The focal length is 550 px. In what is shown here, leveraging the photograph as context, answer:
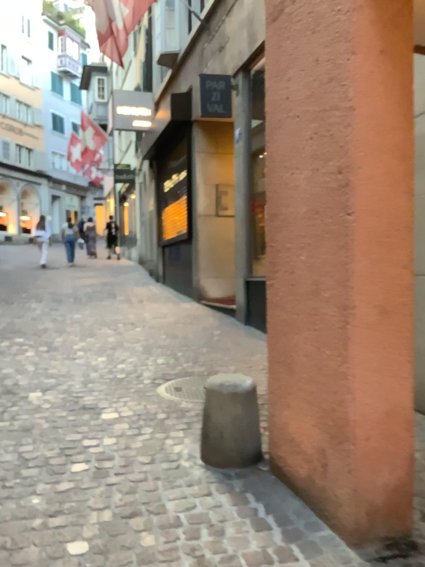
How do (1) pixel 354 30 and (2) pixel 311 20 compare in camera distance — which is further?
(2) pixel 311 20

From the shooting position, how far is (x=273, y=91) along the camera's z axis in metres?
2.52

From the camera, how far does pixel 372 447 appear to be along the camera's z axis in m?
2.11

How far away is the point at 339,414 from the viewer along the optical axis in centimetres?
211

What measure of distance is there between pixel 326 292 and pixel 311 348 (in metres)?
0.30

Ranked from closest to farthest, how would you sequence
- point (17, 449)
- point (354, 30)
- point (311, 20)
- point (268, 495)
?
point (354, 30) < point (311, 20) < point (268, 495) < point (17, 449)

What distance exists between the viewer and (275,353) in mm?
2509

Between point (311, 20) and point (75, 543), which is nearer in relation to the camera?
point (75, 543)

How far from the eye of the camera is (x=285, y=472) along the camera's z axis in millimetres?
2481

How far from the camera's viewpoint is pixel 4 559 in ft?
6.63

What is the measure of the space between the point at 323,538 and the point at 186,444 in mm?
1101

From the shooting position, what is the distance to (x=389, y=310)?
6.65ft

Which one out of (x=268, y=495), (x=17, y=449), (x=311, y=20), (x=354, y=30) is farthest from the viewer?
(x=17, y=449)

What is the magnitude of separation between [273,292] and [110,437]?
4.54 ft

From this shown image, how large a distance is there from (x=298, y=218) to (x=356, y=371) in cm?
71

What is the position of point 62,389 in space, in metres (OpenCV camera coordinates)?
(-1.14, 0.80, 4.12)

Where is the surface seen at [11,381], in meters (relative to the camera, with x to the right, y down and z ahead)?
(-1.60, 0.78, 4.32)

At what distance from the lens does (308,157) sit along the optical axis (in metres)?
2.33

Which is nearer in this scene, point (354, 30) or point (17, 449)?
point (354, 30)

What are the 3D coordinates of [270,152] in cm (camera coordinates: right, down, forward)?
(28, -62, 259)

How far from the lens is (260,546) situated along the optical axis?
206 centimetres

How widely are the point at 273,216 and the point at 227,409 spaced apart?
0.99m

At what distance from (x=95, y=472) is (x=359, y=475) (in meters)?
1.32
